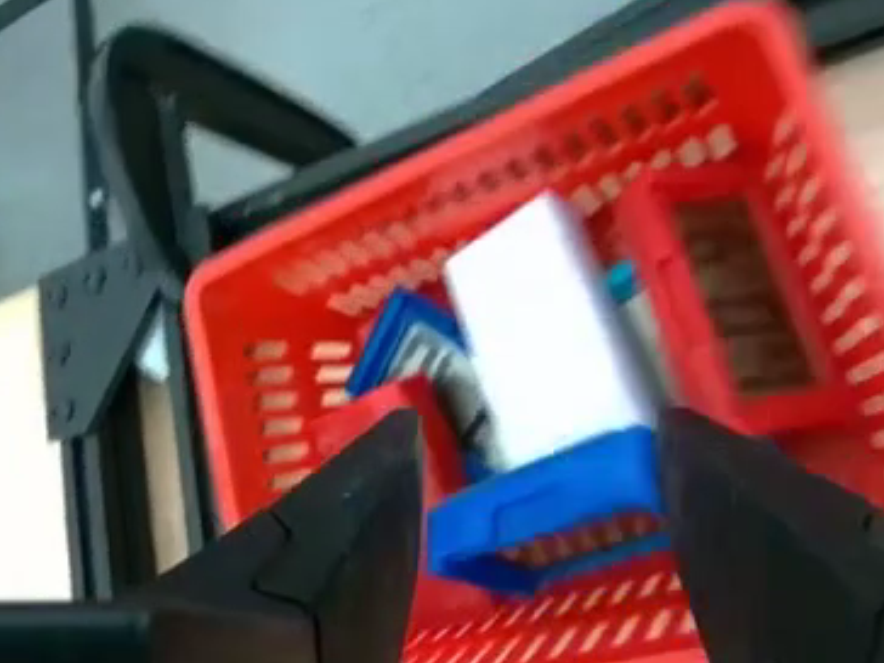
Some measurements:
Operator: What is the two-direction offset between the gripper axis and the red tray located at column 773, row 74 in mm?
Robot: 44 mm to the right, 45 mm up
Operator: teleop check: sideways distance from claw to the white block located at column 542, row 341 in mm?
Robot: 7 mm to the right
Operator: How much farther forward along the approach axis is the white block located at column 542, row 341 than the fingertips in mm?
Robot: approximately 63 mm
